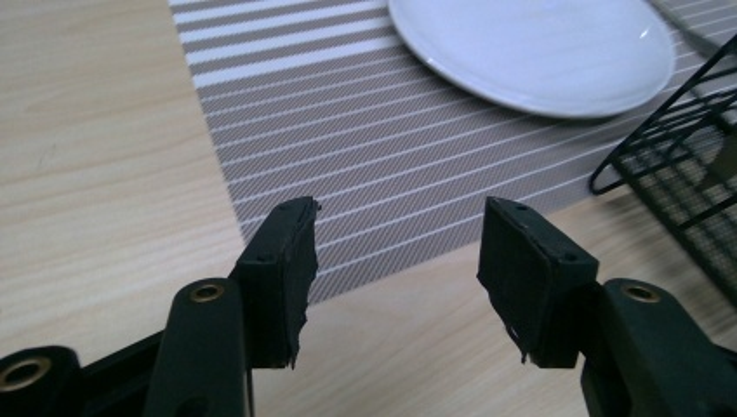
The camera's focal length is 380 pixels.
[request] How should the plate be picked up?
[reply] Grip it gently by the rim and keep it level.
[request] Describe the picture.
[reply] A black two-fingered gripper is open above a light wooden table with a white plate on a striped grey placemat and a black wire rack at the right.
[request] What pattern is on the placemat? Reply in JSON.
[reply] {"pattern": "stripes"}
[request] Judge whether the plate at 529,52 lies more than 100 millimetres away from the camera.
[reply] Yes.
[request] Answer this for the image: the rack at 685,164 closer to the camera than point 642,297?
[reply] No.
